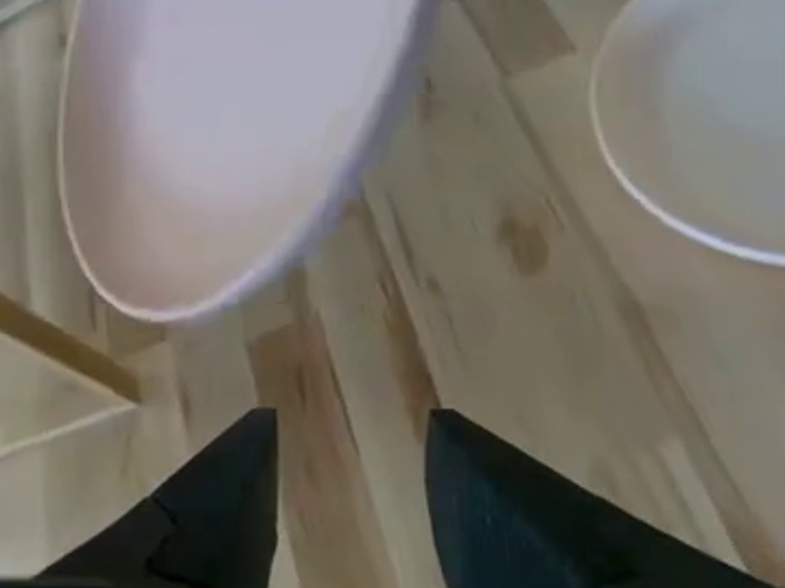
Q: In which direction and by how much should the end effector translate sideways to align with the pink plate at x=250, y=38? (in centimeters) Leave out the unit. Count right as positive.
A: -2.6
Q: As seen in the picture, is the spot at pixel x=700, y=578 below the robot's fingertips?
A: yes
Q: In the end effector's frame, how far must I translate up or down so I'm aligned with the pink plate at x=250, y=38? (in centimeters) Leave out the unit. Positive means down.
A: -6.3
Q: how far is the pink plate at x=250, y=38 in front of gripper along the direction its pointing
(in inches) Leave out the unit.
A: 6.1
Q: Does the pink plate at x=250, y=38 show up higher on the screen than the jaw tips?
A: yes
